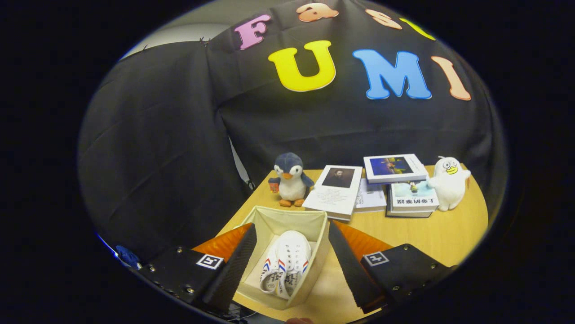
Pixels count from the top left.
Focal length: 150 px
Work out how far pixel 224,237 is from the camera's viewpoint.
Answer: I'd estimate 10.6 centimeters.
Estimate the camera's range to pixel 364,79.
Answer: 49.4 centimeters.
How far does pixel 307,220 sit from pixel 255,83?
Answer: roughly 83.0 centimeters
